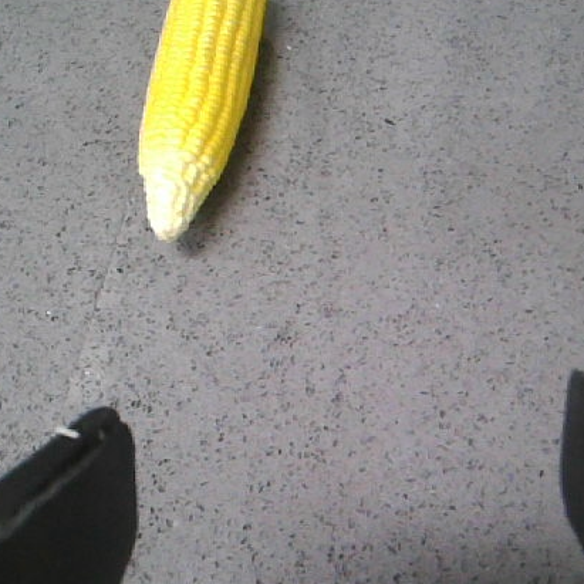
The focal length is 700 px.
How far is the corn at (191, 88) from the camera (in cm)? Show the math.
Real span ≈ 4.5 cm
Endpoints: (151, 78), (246, 102)
Apparent span = sqrt((246 - 151)^2 + (102 - 78)^2) = 98 px
Depth = focal length * real span / apparent span = 700 * 4.5 / 98 = 32.1 cm
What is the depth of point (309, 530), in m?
0.251
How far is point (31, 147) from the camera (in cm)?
36.0
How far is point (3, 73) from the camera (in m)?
0.392
